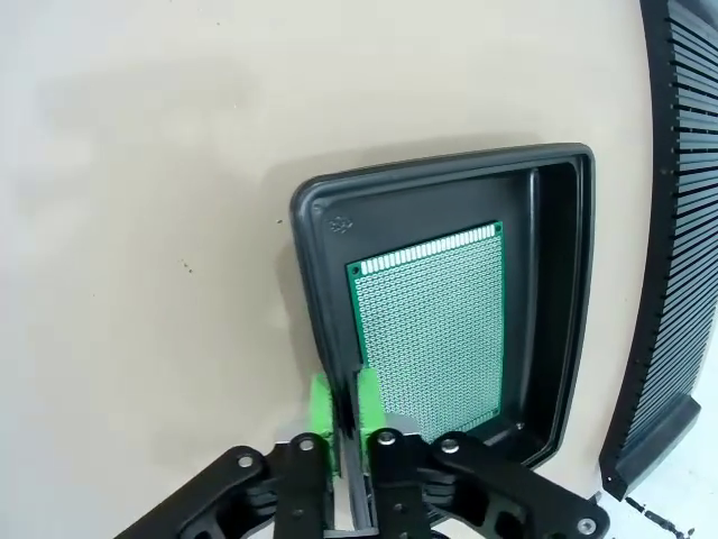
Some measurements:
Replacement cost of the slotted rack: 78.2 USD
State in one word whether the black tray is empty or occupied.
Occupied
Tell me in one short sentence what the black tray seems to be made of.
The black tray seems to be made of plastic.
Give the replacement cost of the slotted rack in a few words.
78.2 USD
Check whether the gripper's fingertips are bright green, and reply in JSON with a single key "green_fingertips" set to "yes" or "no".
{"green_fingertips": "yes"}
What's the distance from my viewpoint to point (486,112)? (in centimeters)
16.1 centimeters.
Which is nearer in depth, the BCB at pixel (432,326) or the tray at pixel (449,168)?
The tray.
